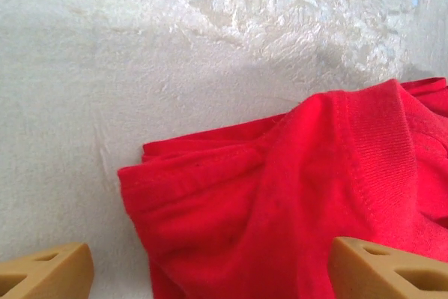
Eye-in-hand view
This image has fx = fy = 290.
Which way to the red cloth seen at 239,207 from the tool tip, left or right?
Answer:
right
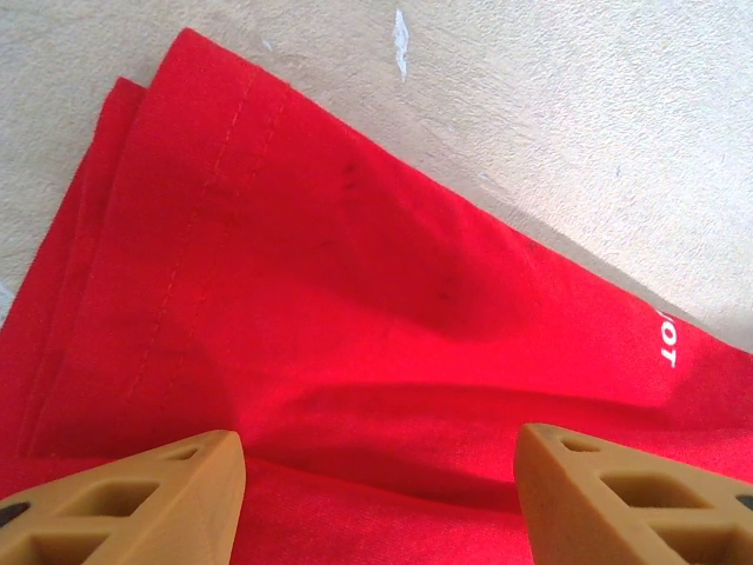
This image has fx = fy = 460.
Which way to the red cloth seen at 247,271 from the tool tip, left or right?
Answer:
left
